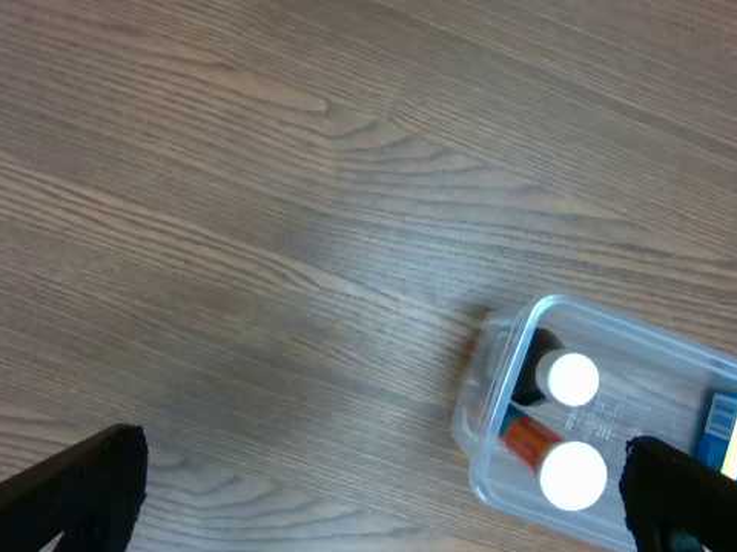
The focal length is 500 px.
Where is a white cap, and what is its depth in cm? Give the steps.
Pixel: (573, 465)
Endpoints: (539, 476), (607, 476)
Size in the image = 607 - 539 = 68 px
Actual size ≈ 3.4 cm
Distance from the camera = focal length * actual size / size in the image = 500 * 3.4 / 68 = 25.0 cm
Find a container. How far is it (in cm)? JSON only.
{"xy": [662, 373], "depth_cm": 40.7}
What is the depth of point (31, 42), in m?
0.352
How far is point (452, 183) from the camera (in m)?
0.389
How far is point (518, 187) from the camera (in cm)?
39.6
